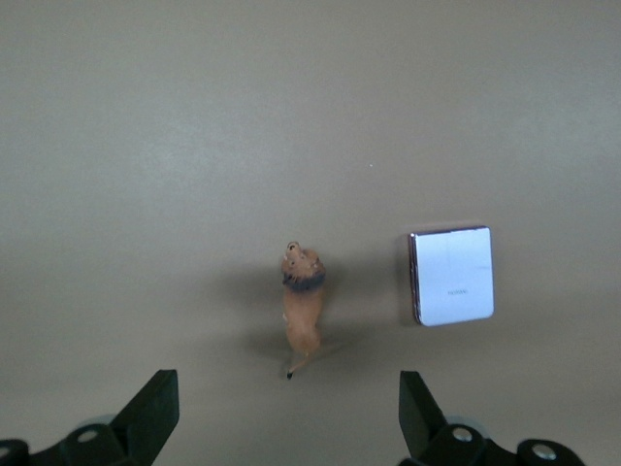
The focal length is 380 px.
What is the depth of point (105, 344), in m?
0.326
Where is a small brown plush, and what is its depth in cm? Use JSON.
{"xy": [303, 267], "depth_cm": 30.0}
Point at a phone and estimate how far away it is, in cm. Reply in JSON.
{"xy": [451, 274], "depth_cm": 34.5}
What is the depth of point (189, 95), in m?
0.319
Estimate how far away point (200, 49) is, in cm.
31.7
